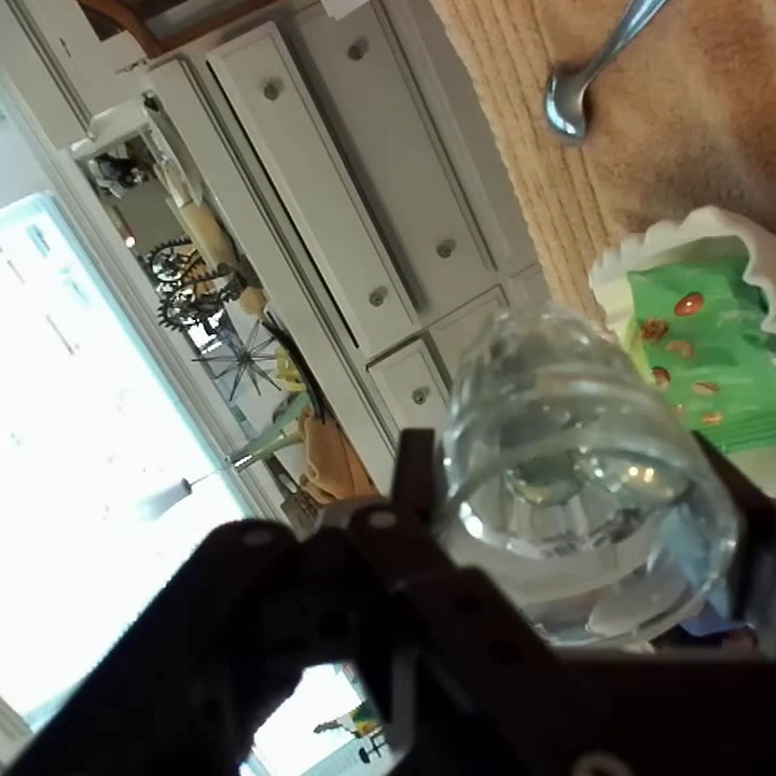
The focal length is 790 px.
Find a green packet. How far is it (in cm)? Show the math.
Position in the image: (700, 343)
Edges: (665, 264), (769, 445)
Size in pixels = √((769 - 665)² + (445 - 264)²) = 209 px
Physical size ≈ 9.1 cm
Depth = focal length · physical size / size in pixels = 790 · 9.1 / 209 = 34.4 cm
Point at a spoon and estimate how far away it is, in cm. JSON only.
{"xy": [565, 89], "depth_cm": 40.7}
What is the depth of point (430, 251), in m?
1.723
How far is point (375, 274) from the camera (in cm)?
163.4
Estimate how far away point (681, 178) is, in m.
0.375
